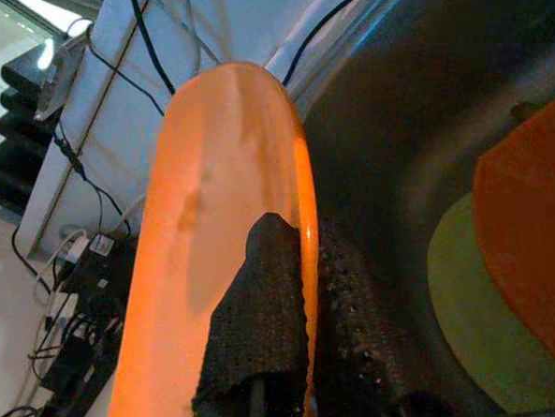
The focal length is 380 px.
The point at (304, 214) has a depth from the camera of 3.2 inches.
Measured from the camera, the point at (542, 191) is 10.1 inches away.
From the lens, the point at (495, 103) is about 15.4 inches away.
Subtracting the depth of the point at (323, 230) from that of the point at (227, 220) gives 4.1 inches.
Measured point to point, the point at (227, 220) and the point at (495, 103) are 13.7 inches apart.
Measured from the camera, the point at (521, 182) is 10.6 inches away.
